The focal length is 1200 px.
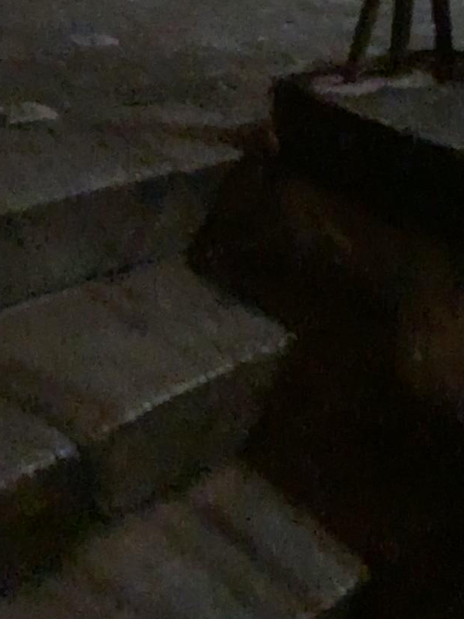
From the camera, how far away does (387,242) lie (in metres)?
1.96

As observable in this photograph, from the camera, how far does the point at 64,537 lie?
157 cm

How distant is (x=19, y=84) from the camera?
2310mm

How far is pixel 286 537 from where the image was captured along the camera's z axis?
1.66 m

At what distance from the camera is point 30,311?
72.2 inches

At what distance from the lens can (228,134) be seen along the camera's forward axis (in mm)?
2087

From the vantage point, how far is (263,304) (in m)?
1.94

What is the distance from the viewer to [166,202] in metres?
1.96

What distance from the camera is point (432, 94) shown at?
6.54 feet
